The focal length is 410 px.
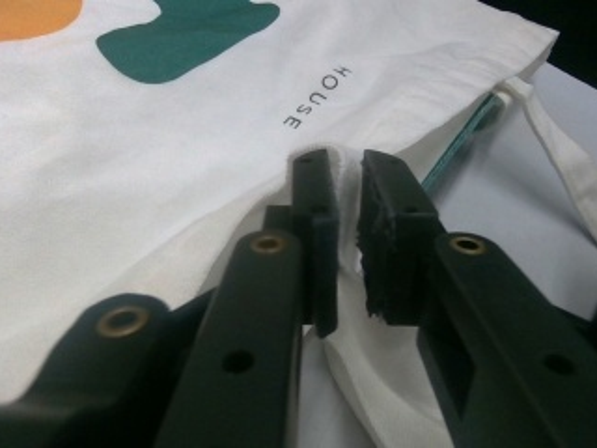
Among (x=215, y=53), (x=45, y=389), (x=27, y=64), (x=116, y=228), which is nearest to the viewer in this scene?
(x=45, y=389)

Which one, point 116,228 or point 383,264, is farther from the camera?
point 116,228

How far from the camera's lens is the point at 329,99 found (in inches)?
8.92

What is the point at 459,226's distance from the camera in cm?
22.8

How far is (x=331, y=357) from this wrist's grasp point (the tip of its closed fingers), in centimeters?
8.3

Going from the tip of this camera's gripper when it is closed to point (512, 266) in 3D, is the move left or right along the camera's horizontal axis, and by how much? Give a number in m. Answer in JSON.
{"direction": "right", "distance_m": 0.029}

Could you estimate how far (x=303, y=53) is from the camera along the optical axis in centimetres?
24.1

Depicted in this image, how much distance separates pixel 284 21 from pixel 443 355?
23.0cm

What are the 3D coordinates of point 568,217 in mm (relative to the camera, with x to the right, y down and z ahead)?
(175, -4, 253)

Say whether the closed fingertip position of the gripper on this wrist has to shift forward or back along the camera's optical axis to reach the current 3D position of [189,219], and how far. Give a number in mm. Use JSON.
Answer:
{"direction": "forward", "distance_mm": 72}

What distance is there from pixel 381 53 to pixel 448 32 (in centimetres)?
6.4

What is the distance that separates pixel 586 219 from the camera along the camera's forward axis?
248mm

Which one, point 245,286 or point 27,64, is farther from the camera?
point 27,64

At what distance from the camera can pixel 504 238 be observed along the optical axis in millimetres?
232

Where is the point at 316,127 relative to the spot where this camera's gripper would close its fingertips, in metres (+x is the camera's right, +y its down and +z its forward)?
(0.000, -0.048, 0.113)

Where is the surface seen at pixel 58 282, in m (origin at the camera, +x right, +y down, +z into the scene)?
(-0.088, 0.022, 0.152)

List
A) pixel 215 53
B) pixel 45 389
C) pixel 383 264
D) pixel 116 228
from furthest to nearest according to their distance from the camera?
pixel 215 53 → pixel 116 228 → pixel 383 264 → pixel 45 389

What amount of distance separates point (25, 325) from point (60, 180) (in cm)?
6.0

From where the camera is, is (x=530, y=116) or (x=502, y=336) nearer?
(x=502, y=336)

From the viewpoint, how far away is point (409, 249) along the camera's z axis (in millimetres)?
85

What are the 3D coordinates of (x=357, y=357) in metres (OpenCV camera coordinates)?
(0.022, 0.051, 0.153)

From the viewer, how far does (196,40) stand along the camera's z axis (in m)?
0.230

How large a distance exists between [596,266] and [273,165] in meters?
0.204

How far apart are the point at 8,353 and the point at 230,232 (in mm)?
84

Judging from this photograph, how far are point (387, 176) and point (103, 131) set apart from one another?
14.3 cm

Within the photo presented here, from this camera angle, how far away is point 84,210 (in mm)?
168

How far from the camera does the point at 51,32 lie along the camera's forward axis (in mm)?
208
